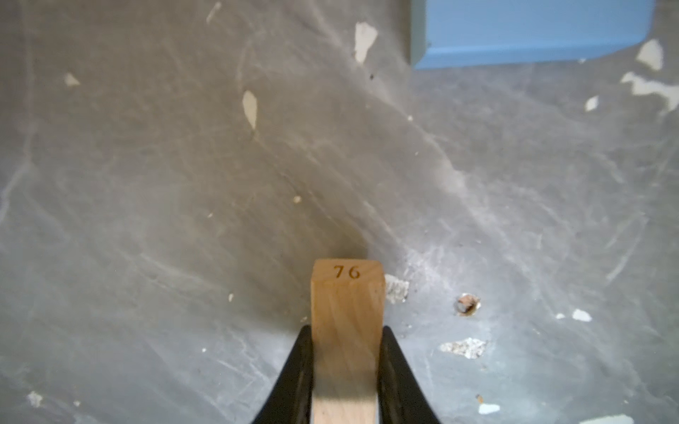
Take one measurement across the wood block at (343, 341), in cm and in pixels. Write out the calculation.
Physical size ≈ 2.2 cm
Edge pixels: (312, 341), (380, 341)
Apparent size = 380 − 312 = 68 px
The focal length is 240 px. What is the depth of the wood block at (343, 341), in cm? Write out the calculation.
Distance from the camera = focal length × physical size / apparent size = 240 × 2.2 / 68 = 7.8 cm
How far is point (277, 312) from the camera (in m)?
0.105
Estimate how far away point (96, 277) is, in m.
0.100
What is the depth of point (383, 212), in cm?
9.3
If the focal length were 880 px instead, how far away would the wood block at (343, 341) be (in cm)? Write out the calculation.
Distance from the camera = focal length × physical size / apparent size = 880 × 2.2 / 68 = 28.5 cm
